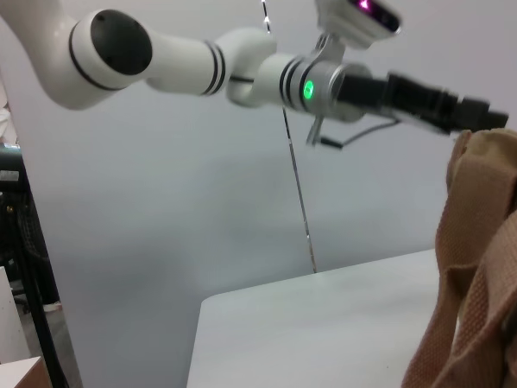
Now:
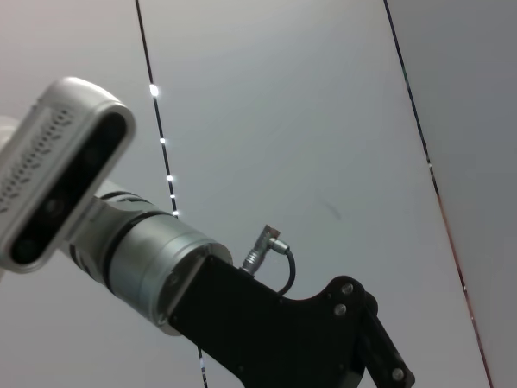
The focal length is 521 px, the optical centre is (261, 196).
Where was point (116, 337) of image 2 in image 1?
[214, 98]
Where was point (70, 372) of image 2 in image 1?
[179, 126]
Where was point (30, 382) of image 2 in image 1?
[147, 133]
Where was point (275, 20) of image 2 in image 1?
out of view
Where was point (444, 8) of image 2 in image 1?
out of view
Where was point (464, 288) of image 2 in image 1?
out of view
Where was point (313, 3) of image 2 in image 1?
out of view
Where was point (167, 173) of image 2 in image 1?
out of view
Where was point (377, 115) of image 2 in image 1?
out of view
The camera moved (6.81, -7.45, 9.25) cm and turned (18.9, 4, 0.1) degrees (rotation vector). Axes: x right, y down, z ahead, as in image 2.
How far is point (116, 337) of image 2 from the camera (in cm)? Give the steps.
Match in image 1: (214, 98)
Lens distortion: small
With the camera's turn undone = (214, 98) rotated by (-18.9, -4, -0.1) degrees = (177, 272)
Parallax in y = 272 - 337 = -65 px
Pixels from centre = 272 - 196 = 76 px
Depth = (focal length * move down - pixels from centre * move ahead) / parallax = (521 * (-7.45) - 76 * 9.25) / (-65) = (-3881.45 - 703) / (-65) = -4584.45 / (-65) = 70.5 cm
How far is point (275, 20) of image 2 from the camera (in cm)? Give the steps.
Match in image 1: out of view, so can't triangulate
Depth ~ 84.2 cm
